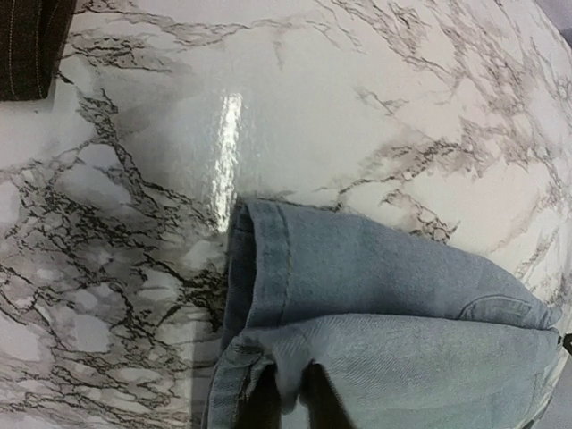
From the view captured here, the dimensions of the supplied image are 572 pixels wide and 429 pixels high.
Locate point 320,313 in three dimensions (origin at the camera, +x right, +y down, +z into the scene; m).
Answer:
(0.012, 0.039, 0.124)

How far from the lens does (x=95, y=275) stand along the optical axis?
0.365 ft

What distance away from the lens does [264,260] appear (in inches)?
4.29

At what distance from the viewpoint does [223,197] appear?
0.13m

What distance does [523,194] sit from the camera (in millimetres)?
219

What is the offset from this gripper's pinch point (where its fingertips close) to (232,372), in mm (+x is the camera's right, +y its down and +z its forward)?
(-24, 7, 16)

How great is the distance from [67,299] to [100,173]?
0.06 meters

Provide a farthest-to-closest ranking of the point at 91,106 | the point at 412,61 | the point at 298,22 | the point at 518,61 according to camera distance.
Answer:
the point at 518,61, the point at 412,61, the point at 298,22, the point at 91,106

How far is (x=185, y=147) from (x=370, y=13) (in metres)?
0.12

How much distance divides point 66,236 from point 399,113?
178 mm

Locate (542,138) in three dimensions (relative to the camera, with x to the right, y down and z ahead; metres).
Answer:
(0.255, -0.084, 0.226)

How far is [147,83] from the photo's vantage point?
108mm

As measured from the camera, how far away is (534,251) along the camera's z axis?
0.24 m

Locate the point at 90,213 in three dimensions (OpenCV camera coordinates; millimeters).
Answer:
(-84, -3, 107)

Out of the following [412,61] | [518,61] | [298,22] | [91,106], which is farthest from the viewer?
[518,61]

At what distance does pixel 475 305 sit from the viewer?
0.20 m

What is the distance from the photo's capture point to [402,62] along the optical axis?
15.0cm

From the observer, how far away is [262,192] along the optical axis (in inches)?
5.25

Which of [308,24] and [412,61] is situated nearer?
[308,24]

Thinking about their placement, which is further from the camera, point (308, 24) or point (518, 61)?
point (518, 61)

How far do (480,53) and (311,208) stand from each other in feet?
0.61

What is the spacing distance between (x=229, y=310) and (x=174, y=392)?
0.06 metres

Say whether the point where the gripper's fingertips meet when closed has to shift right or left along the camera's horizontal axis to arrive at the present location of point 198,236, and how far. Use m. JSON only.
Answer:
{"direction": "left", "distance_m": 0.041}

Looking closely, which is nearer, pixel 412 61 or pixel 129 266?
pixel 129 266

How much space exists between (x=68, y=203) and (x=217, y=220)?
0.220 feet

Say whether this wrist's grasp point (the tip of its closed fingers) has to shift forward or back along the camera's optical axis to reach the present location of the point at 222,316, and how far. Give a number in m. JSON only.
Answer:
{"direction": "forward", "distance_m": 0.042}

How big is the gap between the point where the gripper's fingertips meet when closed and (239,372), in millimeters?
27
